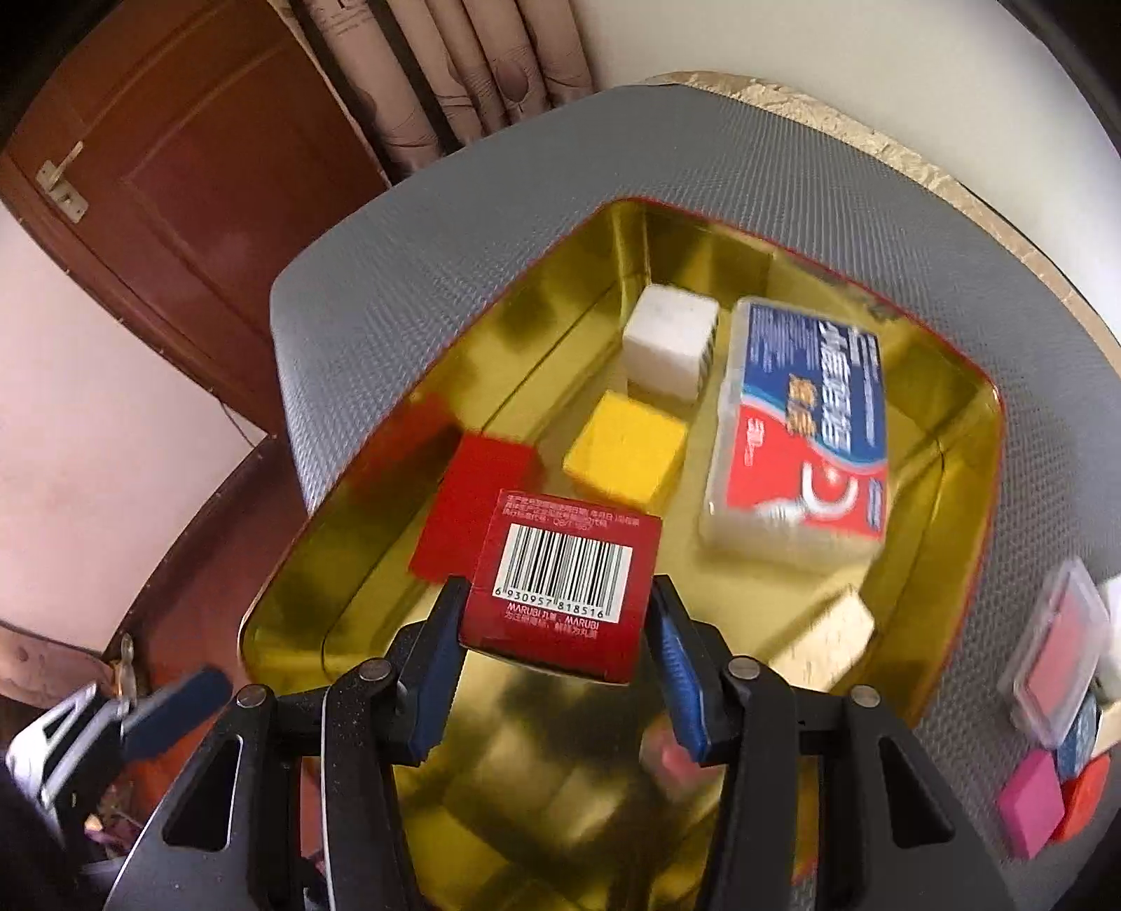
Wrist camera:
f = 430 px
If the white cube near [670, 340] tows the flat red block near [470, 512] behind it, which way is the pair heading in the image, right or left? right
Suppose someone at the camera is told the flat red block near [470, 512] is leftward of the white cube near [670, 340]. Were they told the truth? yes
